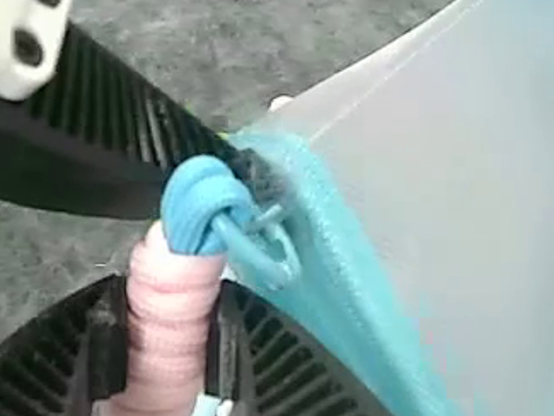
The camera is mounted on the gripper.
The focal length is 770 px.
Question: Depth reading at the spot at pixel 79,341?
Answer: About 11 cm

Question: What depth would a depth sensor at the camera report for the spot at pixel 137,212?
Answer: About 14 cm

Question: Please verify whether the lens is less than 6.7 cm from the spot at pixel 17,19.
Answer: No

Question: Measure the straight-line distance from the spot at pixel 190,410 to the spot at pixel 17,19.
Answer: About 7 cm

